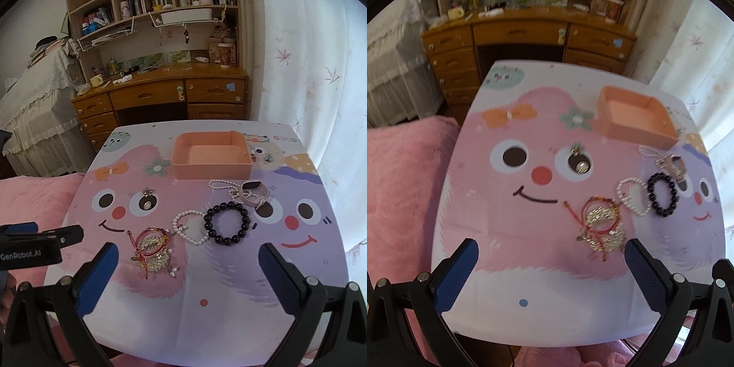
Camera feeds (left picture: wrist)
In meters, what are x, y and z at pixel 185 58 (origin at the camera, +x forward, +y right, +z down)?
(1.150, 0.011, -1.024)

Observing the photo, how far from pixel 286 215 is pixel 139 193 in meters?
0.326

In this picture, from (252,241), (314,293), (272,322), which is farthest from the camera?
(252,241)

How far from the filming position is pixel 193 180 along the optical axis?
0.396m

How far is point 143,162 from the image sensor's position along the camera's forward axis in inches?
18.09

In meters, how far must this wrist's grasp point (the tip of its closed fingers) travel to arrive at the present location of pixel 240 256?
0.189

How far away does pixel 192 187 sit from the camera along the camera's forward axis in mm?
381

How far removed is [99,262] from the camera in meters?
0.083

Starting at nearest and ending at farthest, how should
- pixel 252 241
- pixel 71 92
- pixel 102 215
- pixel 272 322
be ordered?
pixel 272 322
pixel 252 241
pixel 102 215
pixel 71 92

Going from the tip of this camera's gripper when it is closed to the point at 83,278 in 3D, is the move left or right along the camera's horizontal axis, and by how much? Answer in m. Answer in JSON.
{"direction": "left", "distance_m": 0.056}

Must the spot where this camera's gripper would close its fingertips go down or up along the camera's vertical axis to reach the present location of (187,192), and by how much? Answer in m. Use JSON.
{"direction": "up", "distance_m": 0.025}

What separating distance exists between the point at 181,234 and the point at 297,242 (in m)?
0.227

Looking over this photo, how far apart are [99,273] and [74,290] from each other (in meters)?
0.023

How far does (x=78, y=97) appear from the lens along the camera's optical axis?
0.959 meters

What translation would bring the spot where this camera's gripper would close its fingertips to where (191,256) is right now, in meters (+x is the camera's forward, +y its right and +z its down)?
(0.155, 0.009, 0.082)

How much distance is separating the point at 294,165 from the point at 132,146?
47.8 centimetres

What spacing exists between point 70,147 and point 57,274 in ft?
3.978

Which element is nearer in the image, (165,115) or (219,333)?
(219,333)

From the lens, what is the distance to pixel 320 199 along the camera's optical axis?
31.1 centimetres

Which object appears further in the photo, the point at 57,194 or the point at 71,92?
the point at 71,92

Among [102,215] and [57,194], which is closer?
[102,215]

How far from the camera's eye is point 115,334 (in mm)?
193

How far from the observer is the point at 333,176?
289mm

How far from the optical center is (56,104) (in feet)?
3.082

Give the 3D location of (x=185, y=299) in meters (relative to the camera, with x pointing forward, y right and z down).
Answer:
(0.233, 0.003, 0.185)

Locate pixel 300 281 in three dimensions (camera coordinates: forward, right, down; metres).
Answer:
(0.060, 0.057, 0.047)

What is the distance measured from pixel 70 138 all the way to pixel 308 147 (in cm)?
150.6
